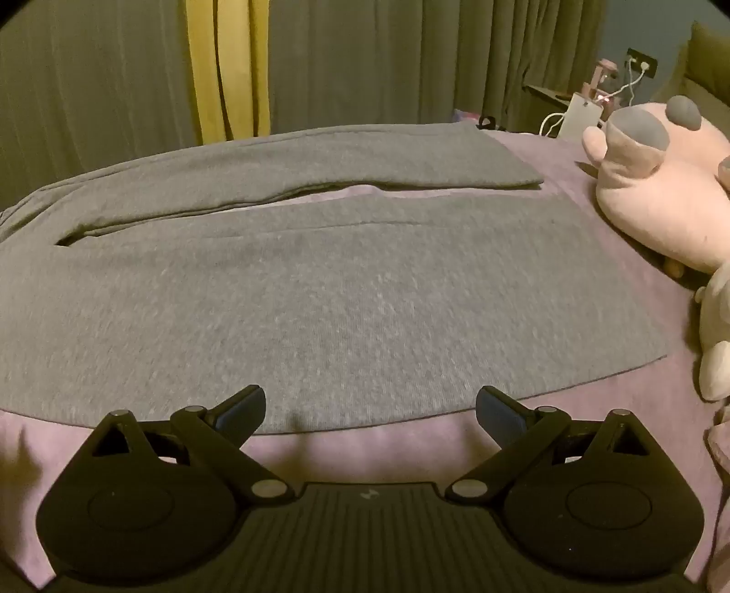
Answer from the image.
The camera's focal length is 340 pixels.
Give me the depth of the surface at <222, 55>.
About 80.5 centimeters from the camera.
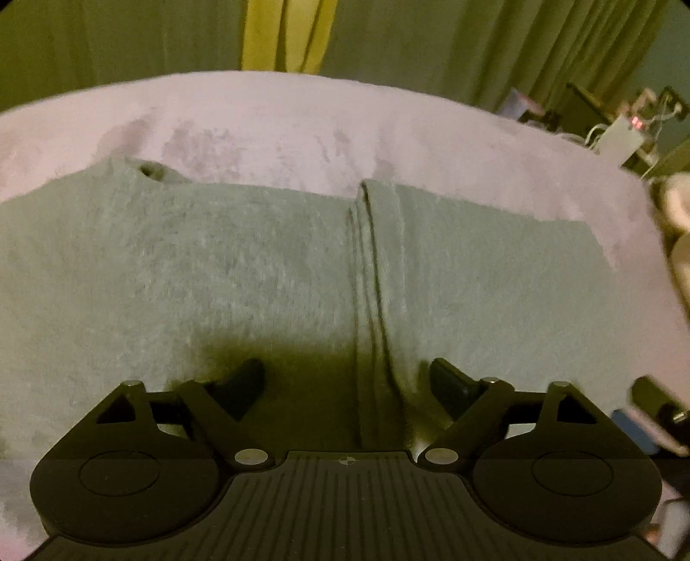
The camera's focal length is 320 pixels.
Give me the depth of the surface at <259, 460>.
About 5.9 centimeters from the camera.
